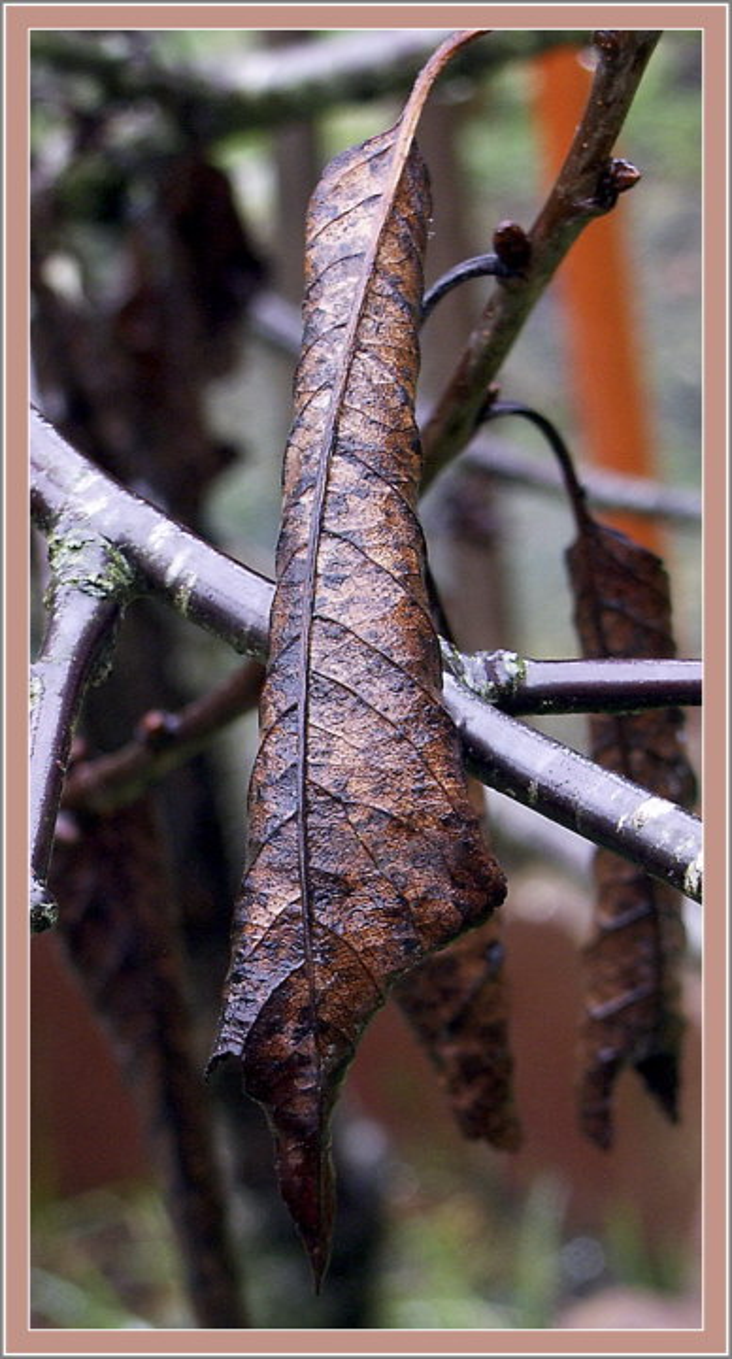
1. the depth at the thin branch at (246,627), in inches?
Approximately 7.3 in.
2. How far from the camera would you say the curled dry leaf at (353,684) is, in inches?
About 7.0 in.
